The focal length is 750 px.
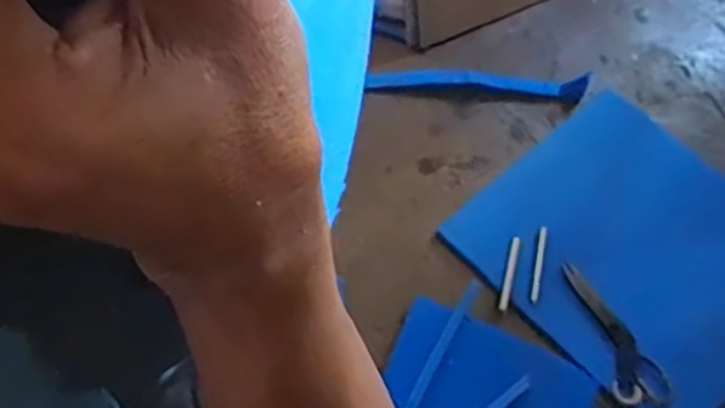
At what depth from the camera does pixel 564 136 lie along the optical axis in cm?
122.6

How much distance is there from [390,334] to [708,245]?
51.9cm

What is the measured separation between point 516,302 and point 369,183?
27.9 cm

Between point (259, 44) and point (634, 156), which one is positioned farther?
point (634, 156)

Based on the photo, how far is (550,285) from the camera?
1.061 meters

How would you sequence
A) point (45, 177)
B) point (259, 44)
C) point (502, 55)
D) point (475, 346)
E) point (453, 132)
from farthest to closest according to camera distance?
point (502, 55) > point (453, 132) > point (475, 346) > point (259, 44) > point (45, 177)

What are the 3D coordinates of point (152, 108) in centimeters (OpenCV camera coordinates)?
(-3.7, -1.7, 13.2)

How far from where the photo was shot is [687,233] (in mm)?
1148

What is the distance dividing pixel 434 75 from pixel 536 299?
1.420ft

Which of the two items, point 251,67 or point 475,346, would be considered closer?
point 251,67

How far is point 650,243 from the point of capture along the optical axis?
3.698 ft

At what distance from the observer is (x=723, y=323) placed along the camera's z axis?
1.073m

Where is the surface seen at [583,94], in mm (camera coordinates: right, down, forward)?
(385, -191, 1299)

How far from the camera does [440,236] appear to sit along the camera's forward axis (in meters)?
1.080

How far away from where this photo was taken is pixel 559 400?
980 millimetres

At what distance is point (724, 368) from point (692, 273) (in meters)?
0.142

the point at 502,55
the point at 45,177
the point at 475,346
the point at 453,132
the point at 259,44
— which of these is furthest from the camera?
the point at 502,55

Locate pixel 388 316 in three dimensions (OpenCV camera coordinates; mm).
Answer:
(35, 154, 1026)

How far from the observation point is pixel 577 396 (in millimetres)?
983

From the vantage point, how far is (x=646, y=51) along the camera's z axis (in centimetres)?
135.8

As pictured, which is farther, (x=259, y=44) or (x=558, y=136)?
(x=558, y=136)

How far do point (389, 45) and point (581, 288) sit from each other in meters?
0.522
